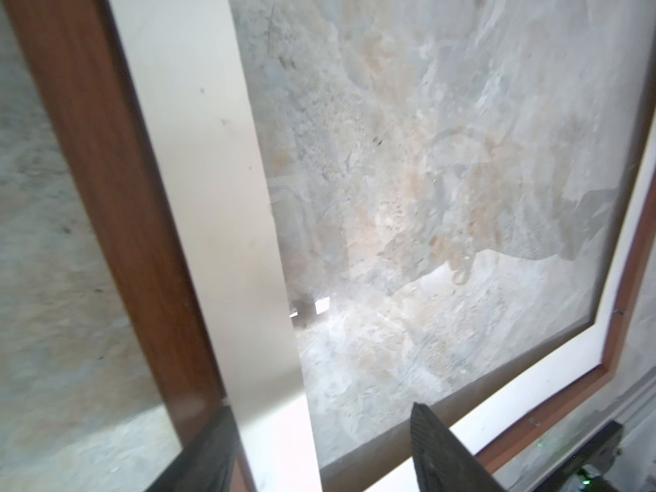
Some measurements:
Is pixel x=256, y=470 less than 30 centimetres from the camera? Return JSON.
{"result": true}

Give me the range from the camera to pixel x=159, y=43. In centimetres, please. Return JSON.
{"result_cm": 7}

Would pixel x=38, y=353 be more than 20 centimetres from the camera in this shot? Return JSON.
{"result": false}

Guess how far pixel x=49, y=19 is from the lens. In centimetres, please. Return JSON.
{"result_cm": 6}

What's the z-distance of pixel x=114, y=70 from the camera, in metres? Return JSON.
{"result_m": 0.07}

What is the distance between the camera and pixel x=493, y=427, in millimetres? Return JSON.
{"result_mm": 212}

